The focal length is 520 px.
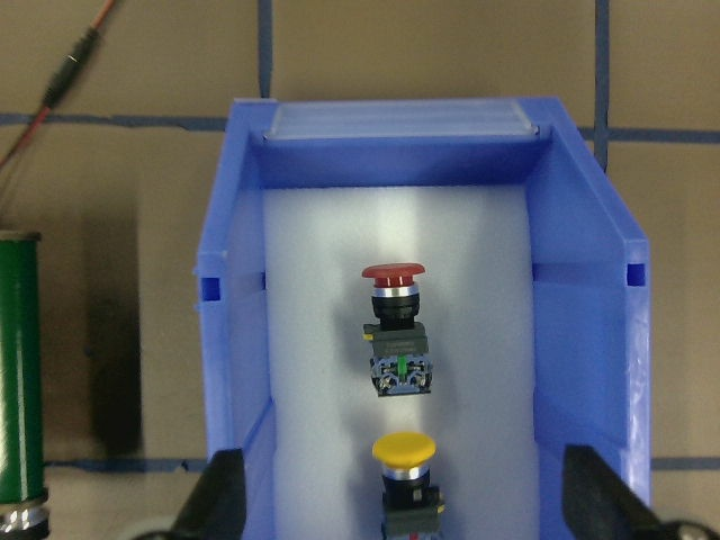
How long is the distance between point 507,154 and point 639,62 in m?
0.148

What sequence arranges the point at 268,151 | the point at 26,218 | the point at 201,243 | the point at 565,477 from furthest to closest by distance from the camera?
the point at 26,218 > the point at 268,151 > the point at 201,243 > the point at 565,477

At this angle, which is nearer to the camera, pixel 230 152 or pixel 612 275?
pixel 612 275

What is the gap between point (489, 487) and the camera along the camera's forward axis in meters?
0.342

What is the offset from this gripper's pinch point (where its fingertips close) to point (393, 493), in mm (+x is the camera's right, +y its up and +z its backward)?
(7, -75, -150)

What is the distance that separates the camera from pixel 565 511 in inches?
5.69

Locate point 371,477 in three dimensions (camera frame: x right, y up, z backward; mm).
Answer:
(6, -135, -340)

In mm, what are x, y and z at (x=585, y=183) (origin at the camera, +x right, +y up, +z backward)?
(115, 44, -270)

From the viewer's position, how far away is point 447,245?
0.340m

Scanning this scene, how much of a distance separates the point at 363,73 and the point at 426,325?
7.09 inches

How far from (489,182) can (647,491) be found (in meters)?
0.193

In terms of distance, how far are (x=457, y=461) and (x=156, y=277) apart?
0.238 m

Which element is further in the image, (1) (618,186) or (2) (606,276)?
(1) (618,186)

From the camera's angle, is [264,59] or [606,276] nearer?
[606,276]

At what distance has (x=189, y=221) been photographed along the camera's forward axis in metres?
0.364

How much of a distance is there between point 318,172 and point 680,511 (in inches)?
13.97

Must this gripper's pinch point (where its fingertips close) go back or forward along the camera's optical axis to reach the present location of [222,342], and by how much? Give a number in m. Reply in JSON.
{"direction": "forward", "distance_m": 0.069}

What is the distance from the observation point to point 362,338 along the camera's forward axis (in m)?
0.339

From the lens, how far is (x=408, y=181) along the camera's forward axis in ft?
1.098

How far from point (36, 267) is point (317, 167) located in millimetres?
174

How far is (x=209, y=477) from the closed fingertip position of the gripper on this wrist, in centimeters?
5.9

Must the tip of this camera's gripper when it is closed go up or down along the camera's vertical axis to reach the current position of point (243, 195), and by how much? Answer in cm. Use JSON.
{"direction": "up", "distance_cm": 9.7}

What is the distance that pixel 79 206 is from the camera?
0.360m

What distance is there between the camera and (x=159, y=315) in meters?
0.364

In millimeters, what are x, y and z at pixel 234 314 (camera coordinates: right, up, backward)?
(-59, -21, -242)

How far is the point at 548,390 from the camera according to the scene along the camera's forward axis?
0.323 metres

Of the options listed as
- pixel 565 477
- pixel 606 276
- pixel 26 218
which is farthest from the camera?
pixel 26 218
